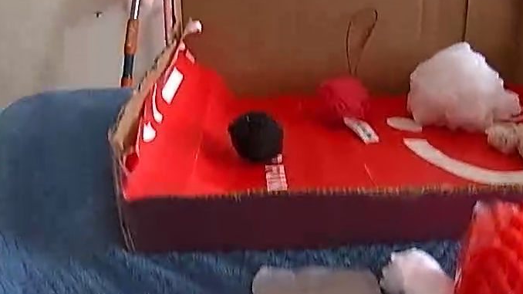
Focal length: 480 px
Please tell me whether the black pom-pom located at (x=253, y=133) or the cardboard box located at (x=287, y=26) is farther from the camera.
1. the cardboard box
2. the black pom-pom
1
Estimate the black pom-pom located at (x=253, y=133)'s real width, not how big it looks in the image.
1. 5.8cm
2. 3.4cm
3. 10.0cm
2
